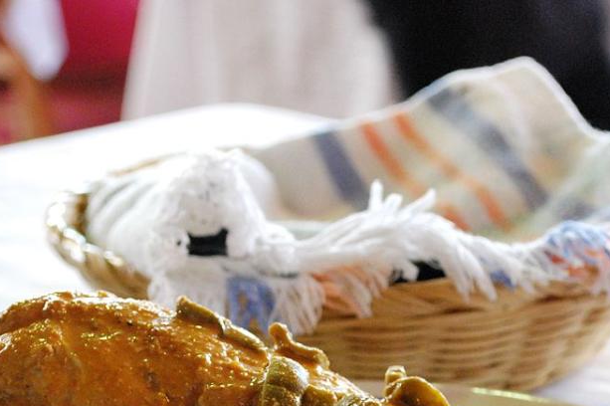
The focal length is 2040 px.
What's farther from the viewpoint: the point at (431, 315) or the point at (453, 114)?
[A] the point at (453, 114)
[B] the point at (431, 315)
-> A
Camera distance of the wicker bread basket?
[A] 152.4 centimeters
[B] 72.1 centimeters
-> B
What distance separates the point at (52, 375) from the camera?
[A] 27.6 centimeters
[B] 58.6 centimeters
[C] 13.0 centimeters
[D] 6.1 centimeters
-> B
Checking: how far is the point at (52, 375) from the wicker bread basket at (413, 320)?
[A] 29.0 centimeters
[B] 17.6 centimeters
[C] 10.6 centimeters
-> B
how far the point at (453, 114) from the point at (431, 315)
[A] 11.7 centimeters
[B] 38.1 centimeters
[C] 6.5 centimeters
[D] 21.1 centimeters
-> D
